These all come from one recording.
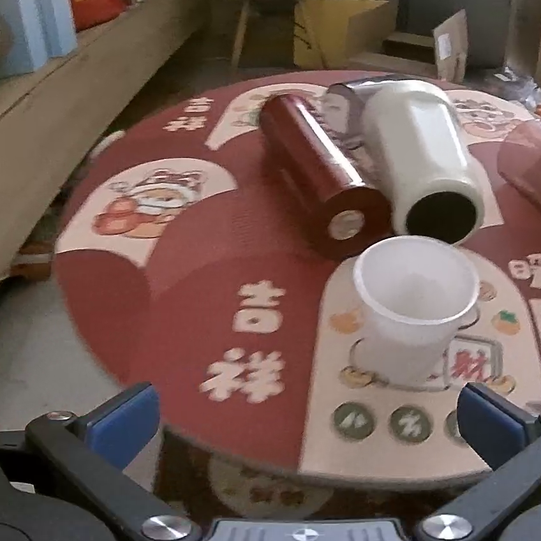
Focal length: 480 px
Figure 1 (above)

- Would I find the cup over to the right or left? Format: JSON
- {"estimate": "right"}
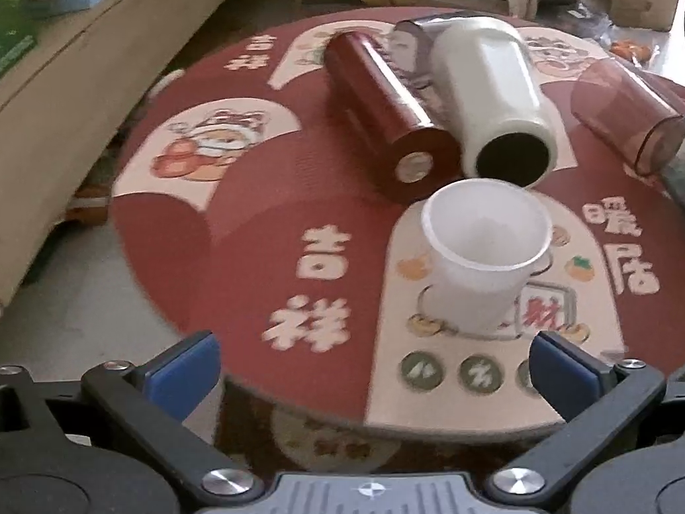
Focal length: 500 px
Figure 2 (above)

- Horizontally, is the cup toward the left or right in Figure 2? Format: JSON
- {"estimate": "right"}
